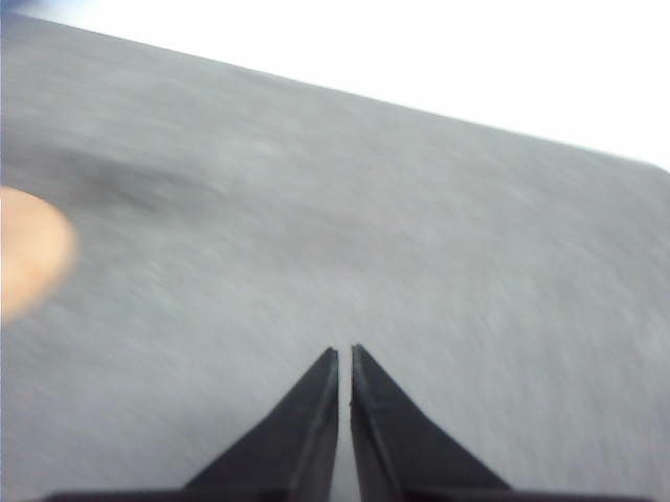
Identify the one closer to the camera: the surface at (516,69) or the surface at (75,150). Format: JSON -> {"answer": "surface at (75,150)"}
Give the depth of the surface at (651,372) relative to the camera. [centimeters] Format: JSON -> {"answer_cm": 37.7}
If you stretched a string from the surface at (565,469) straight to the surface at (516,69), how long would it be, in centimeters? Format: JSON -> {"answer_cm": 48.7}
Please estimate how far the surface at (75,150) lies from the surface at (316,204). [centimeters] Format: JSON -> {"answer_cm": 23.6}
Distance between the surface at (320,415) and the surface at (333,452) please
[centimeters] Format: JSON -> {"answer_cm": 2.5}
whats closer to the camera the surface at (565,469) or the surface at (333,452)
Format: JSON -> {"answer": "surface at (333,452)"}
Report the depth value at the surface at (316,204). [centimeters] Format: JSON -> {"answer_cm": 46.2}
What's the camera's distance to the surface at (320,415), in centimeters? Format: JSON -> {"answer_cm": 8.9}
